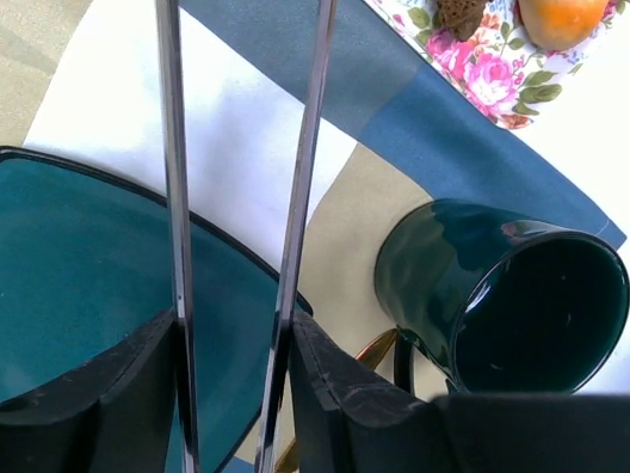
### Give the depth of the floral tray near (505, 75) relative to the camera.
250 mm

### right of the claw: the floral tray?
yes

